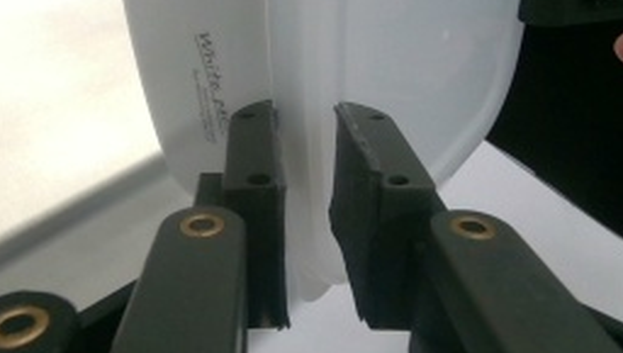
[request] Seen from the camera, which is farther off, pixel (x=215, y=59) or pixel (x=174, y=276)?
[reply] Pixel (x=215, y=59).
[request] Quick one: depth of pixel (x=96, y=346)?
[reply] Approx. 6.6 centimeters.
[request] Depth of pixel (x=13, y=147) from the viewer?
[reply] Approx. 38.2 centimeters.
[request] How far does pixel (x=237, y=40) lie from the point of view of this shot?
[reply] Approx. 12.9 centimeters.
[request] Estimate how far pixel (x=215, y=59) lies from pixel (x=429, y=286) in the physical scene.
[reply] Approx. 8.8 centimeters.
[request] From this vantage point, how far off is pixel (x=429, y=286)?
[reply] Approx. 8.0 centimeters.
